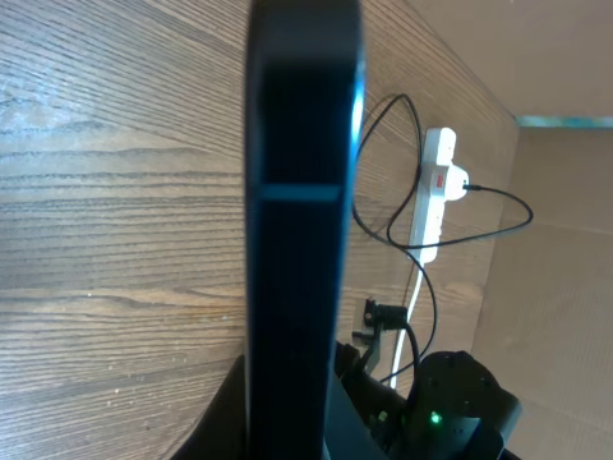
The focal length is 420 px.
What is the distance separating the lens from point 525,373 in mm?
948

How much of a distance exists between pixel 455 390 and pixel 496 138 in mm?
712

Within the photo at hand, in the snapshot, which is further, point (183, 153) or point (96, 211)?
point (183, 153)

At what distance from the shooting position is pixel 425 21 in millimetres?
580

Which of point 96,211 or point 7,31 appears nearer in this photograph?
point 7,31

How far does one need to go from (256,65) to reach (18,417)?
329mm

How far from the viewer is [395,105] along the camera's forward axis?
56.3 cm

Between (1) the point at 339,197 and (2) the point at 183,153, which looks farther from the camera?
(2) the point at 183,153

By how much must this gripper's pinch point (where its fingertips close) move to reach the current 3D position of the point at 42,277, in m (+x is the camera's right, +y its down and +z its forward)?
(-0.168, -0.002, 0.168)

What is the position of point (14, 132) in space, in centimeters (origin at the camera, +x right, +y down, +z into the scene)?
(-17.8, -6.0, 23.6)

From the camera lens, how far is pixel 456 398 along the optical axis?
298 mm

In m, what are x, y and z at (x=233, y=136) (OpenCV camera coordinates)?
(-0.066, -0.083, 0.365)

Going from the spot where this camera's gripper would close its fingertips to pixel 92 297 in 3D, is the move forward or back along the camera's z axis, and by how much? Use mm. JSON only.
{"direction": "forward", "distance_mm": 197}

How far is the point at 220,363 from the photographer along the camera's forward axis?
1.316 feet

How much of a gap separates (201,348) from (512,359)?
827mm

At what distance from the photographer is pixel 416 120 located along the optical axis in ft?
2.017

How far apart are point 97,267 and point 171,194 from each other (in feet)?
0.263

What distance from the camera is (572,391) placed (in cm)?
89.6

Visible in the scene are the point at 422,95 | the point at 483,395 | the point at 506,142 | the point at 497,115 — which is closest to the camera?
the point at 483,395

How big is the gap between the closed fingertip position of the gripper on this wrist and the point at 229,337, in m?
0.327

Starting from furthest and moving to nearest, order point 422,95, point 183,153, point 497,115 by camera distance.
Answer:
point 497,115 > point 422,95 > point 183,153

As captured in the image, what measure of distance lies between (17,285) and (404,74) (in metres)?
0.508

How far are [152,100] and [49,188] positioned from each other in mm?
99

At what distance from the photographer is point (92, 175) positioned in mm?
277

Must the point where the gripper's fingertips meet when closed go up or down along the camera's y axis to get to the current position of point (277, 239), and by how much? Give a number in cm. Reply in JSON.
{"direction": "up", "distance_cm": 3.3}

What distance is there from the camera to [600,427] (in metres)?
0.866

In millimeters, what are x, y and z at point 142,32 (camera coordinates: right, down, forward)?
(-117, -141, 286)
